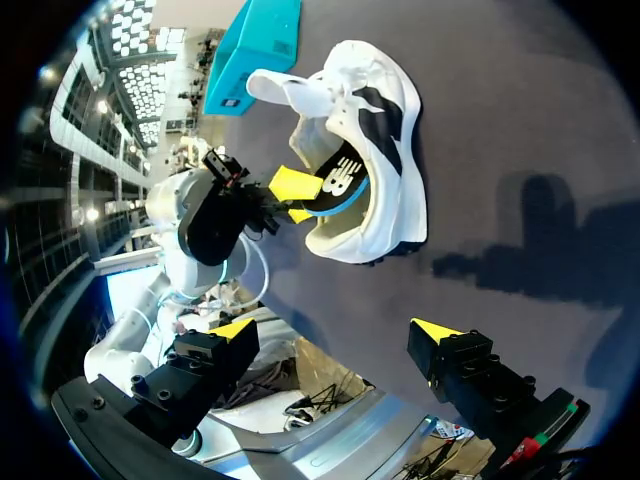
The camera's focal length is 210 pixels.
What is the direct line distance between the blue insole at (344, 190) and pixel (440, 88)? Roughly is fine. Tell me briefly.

Estimated: 17 cm.

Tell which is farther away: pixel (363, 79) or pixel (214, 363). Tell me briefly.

My answer is pixel (363, 79).

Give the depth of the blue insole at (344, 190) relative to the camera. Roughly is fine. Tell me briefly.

Depth: 17 cm.

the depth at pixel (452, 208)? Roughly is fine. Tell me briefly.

Close to 19 cm.

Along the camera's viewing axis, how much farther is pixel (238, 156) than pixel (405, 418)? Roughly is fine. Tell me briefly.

Pixel (238, 156) is 16 cm farther back.

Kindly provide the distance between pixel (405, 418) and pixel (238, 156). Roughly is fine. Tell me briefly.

roughly 102 cm

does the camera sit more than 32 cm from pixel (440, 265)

no

